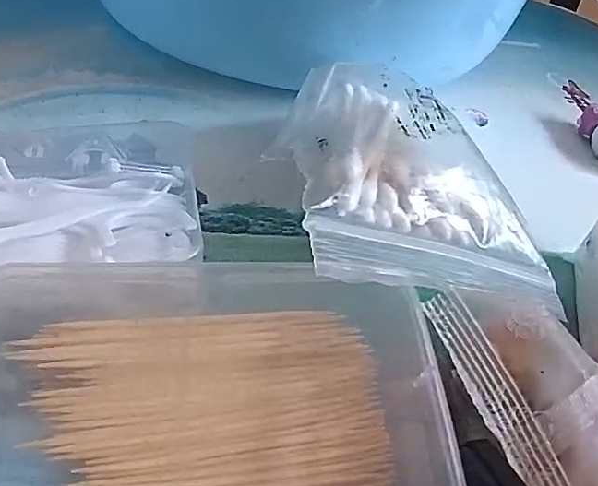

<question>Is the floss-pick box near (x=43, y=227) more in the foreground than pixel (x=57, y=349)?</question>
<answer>no</answer>
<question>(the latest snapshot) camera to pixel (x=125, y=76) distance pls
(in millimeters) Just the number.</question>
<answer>207</answer>
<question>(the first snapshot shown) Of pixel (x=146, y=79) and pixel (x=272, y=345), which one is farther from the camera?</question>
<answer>pixel (x=146, y=79)</answer>
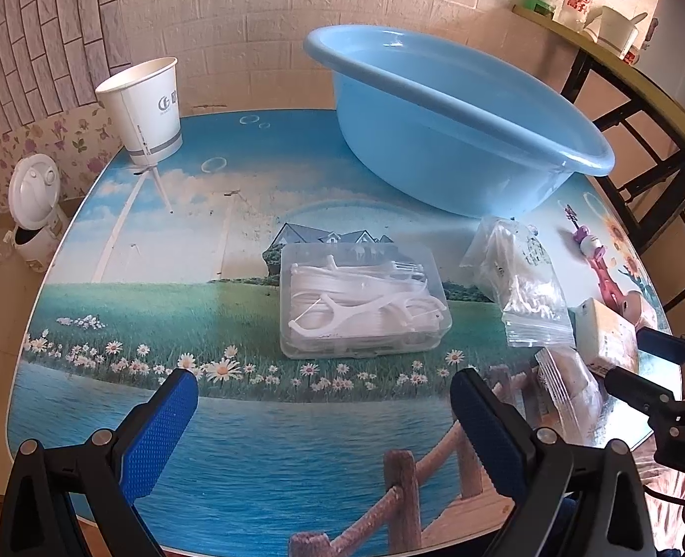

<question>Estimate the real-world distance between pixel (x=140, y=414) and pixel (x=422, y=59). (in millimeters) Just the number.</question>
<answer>369</answer>
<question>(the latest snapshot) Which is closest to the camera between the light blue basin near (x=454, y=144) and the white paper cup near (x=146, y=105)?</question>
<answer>light blue basin</answer>
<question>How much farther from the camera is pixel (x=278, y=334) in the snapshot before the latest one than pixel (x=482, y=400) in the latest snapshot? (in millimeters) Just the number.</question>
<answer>20</answer>
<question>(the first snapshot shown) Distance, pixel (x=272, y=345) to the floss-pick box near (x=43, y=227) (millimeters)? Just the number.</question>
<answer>63</answer>
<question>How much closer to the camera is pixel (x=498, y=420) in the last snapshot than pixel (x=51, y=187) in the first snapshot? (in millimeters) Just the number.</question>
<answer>63</answer>
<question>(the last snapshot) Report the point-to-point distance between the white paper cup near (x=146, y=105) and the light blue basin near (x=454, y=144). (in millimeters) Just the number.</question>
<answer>221</answer>
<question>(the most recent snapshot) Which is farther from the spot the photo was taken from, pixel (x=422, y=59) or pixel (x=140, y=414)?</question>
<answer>pixel (x=422, y=59)</answer>
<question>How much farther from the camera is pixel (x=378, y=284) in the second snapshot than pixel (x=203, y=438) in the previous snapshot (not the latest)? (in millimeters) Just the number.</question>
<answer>57</answer>
